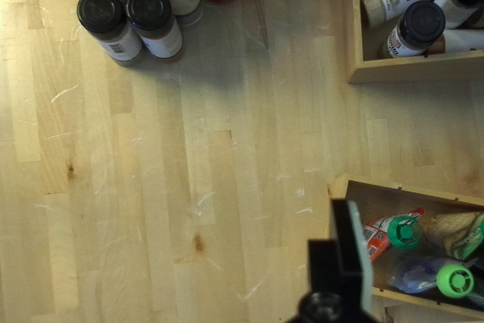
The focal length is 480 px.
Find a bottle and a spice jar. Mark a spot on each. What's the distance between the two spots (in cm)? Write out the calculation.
Bottle: pixel (99, 11), depth ≈ 47.8 cm
Spice jar: pixel (149, 9), depth ≈ 48.0 cm
Gap in the image plane ≈ 4.8 cm
Depth gap = 48.0 - 47.8 = 0.2 cm
Total distance = √(gap in the image plane² + depth gap²) = √(4.8² + 0.2²) = 4.8 cm
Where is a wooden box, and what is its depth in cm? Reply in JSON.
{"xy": [463, 63], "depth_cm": 54.7}
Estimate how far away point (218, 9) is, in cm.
59.7
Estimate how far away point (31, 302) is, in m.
0.572
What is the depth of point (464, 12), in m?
0.535
